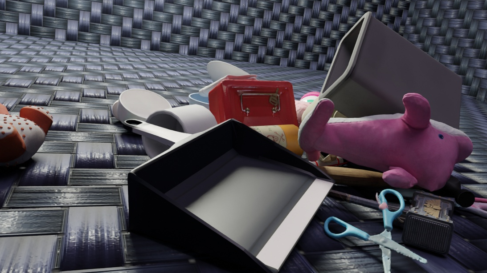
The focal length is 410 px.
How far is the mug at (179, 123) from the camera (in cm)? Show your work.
Edges: (142, 142), (208, 108)
Actual span ≈ 12.3 cm
Span in the image = √((208 − 142)² + (142 − 108)²) = 74 px
Depth = focal length × actual span / span in the image = 410 × 12.3 / 74 = 68.1 cm
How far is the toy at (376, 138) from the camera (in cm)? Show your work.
Edges: (307, 109), (463, 160)
Actual span ≈ 24.5 cm
Span in the image = √((463 − 307)² + (160 − 109)²) = 164 px
Depth = focal length × actual span / span in the image = 410 × 24.5 / 164 = 61.2 cm
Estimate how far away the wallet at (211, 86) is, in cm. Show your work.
Edges: (199, 94), (254, 74)
Actual span ≈ 12.1 cm
Span in the image = √((254 − 199)² + (94 − 74)²) = 59 px
Depth = focal length × actual span / span in the image = 410 × 12.1 / 59 = 84.1 cm
